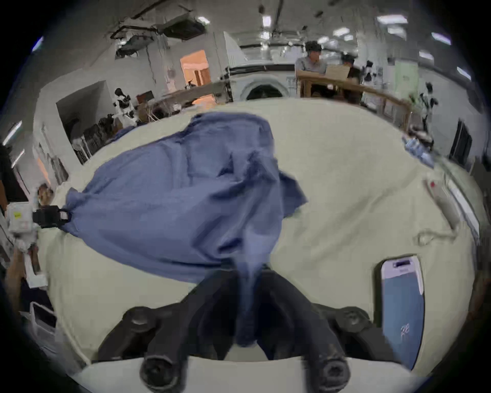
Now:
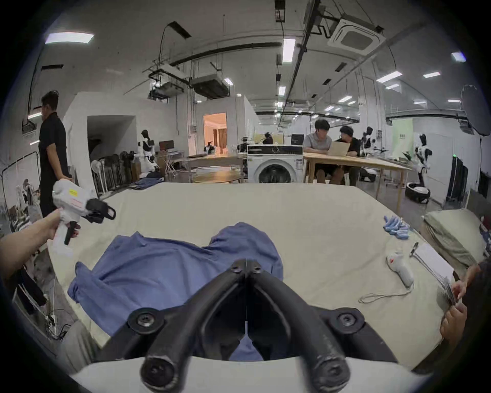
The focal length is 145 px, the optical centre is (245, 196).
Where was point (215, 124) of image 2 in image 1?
[195, 65]
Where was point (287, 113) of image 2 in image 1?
[276, 46]
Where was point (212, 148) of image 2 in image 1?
[194, 85]
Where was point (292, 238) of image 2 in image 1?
[294, 140]
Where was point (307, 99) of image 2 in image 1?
[297, 30]
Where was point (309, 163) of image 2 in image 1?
[303, 85]
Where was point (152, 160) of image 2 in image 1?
[132, 115]
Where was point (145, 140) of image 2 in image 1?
[120, 99]
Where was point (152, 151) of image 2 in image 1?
[130, 106]
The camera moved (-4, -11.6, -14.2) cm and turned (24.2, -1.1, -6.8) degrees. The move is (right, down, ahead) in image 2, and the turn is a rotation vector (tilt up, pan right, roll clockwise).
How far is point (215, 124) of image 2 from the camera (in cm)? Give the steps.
In image 1: (195, 65)
Lens distortion: too large to triangulate
Estimated depth: about 643.3 cm
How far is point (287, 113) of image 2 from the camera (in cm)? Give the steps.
In image 1: (276, 46)
Lens distortion: too large to triangulate
Estimated depth: about 713.6 cm
